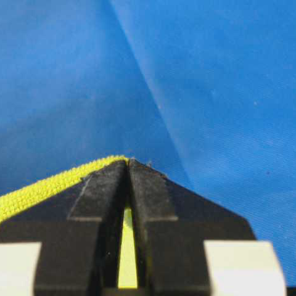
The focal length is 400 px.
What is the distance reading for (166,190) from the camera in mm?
107

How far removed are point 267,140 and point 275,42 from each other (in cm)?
7.5

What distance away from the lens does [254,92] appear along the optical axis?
0.286 meters

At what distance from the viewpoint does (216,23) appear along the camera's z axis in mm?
298

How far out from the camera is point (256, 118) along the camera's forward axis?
28.1cm

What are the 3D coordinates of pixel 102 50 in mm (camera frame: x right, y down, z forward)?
(-33, -69, 286)

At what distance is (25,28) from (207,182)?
0.169 meters

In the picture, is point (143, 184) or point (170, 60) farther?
point (170, 60)

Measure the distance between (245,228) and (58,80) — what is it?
0.222 meters

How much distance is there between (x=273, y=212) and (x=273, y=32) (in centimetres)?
13.1

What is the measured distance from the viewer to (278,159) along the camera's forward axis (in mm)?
274

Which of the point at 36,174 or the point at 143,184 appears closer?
the point at 143,184

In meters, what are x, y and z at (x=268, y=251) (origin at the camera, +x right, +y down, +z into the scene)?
(0.022, 0.019, 0.075)

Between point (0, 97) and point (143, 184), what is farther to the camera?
point (0, 97)

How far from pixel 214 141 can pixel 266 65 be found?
0.069 metres

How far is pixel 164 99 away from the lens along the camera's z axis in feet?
0.919

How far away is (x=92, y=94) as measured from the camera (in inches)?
10.94

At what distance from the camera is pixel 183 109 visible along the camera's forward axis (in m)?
0.279

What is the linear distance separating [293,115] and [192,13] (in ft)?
0.339

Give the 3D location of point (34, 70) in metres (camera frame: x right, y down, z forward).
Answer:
(-0.080, -0.054, 0.279)

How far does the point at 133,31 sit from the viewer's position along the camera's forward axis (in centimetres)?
29.1
